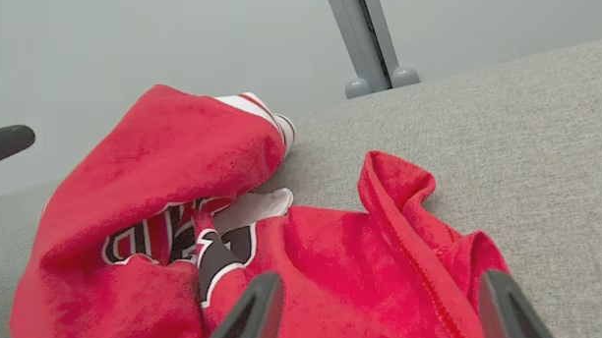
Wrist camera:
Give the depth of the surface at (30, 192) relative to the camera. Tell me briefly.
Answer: 0.520 m, roughly.
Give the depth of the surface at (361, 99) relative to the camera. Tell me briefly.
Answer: 0.392 m, roughly.
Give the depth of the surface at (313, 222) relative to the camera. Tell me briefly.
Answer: 0.208 m, roughly.
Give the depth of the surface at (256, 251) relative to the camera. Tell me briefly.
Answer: 0.205 m, roughly.
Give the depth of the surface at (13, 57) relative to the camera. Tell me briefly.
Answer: 0.840 m, roughly.
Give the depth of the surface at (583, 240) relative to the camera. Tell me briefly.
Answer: 0.174 m, roughly.
